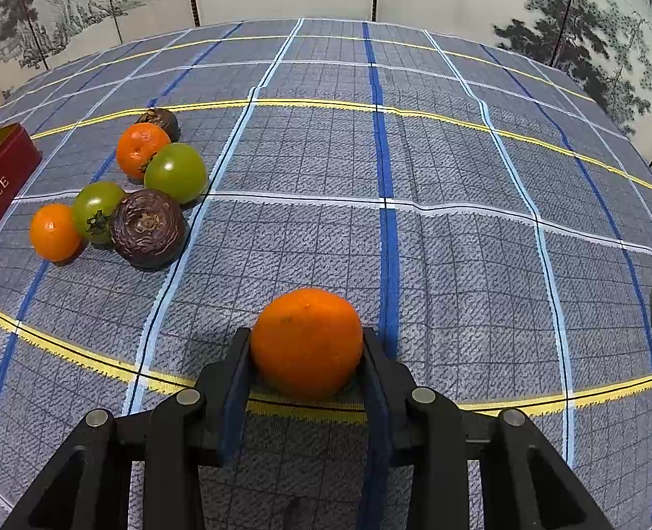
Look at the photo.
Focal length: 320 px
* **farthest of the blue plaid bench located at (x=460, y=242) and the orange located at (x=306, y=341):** The blue plaid bench
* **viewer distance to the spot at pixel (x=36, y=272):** 0.137 meters
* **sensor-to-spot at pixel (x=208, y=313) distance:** 0.133 meters
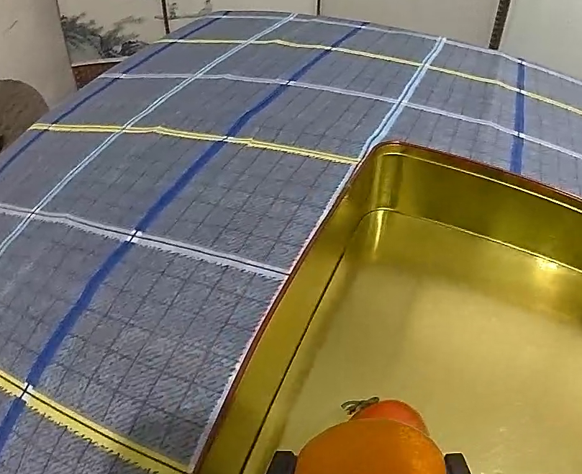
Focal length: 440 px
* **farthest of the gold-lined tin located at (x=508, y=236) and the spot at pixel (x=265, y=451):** The gold-lined tin located at (x=508, y=236)
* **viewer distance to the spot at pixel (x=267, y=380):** 0.154 meters
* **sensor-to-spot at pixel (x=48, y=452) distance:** 0.159 meters
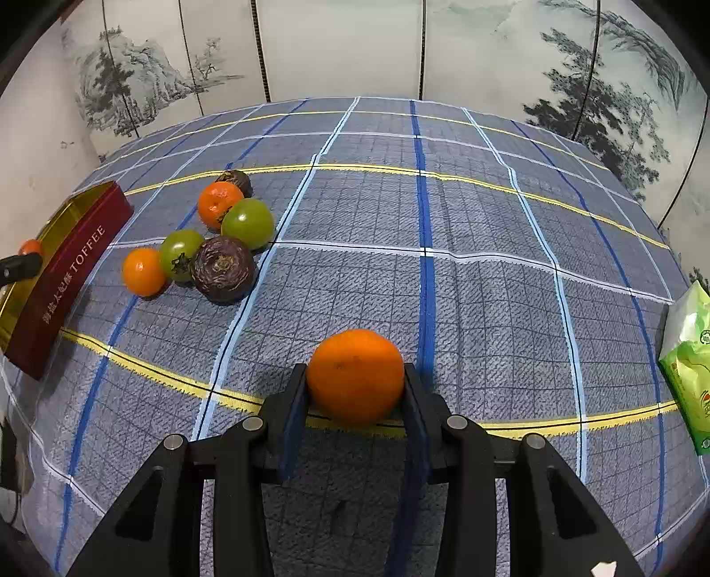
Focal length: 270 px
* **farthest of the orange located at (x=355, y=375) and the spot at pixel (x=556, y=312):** The spot at pixel (x=556, y=312)
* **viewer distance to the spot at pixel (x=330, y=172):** 0.236 meters
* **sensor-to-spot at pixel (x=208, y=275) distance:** 0.139 meters
